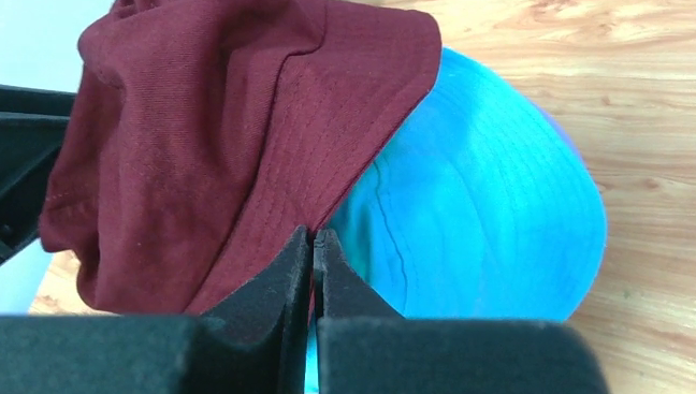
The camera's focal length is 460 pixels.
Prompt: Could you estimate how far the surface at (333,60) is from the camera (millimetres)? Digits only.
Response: 171

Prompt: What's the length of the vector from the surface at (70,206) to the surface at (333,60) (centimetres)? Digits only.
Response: 13.3

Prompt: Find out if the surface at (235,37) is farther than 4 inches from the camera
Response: yes

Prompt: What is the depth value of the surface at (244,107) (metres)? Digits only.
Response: 0.173

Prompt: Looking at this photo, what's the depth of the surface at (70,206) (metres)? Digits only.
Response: 0.200

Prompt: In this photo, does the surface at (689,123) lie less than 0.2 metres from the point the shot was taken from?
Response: no

